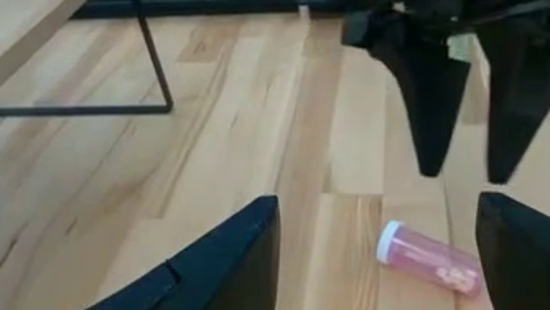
The axial distance from the jaws to the white cap at (394, 225) is 7.6 inches.
The axial distance from the jaws to the pink bottle is 7.1 inches.
To grasp the white cap at (394, 225), the jaws have to slide right.
Aligning the claw with the pink bottle in the end effector's frame takes 1.6 inches right and 5.0 inches down.
In the wrist camera frame, the gripper points at the white cap at (394, 225) by going down.
